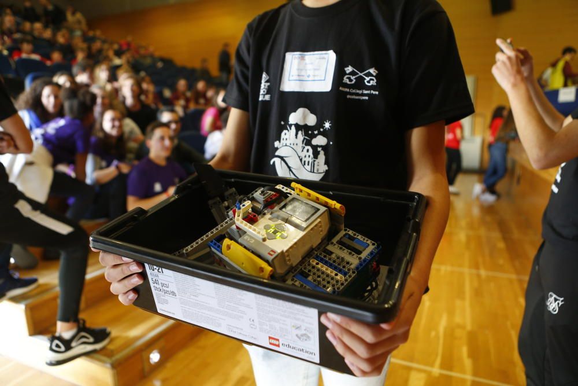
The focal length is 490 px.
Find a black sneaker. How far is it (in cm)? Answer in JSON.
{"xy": [77, 344], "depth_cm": 160.1}
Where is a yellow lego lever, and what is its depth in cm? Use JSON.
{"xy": [318, 198], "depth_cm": 64.4}
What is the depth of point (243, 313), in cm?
58.0
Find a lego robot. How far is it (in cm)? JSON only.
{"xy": [291, 241], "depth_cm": 59.0}
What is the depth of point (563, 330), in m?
1.013
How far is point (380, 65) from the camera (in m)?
0.777
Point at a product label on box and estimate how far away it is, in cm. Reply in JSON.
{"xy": [236, 312], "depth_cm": 58.6}
